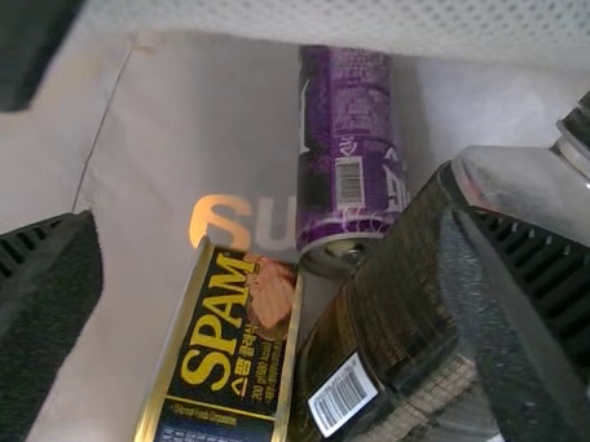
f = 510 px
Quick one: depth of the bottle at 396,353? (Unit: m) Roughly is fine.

0.14 metres.

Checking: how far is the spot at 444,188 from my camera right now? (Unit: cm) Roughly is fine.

13 centimetres.

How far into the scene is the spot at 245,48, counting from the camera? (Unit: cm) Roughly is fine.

36 centimetres.

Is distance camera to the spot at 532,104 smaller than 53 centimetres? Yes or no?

Yes.

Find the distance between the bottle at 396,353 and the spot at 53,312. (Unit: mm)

91 millimetres.

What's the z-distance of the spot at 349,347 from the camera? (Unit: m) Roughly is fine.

0.17 metres.

